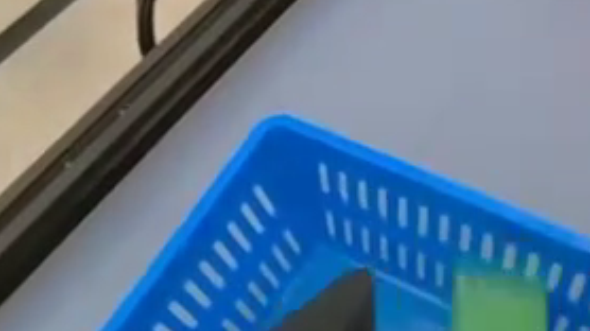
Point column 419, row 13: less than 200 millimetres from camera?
No.

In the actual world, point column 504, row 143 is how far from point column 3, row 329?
Around 194 millimetres.

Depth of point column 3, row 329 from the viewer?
Around 261 millimetres.

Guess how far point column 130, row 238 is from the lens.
Around 272 millimetres.

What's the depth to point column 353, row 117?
Around 282 millimetres.

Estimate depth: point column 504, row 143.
Around 260 millimetres.

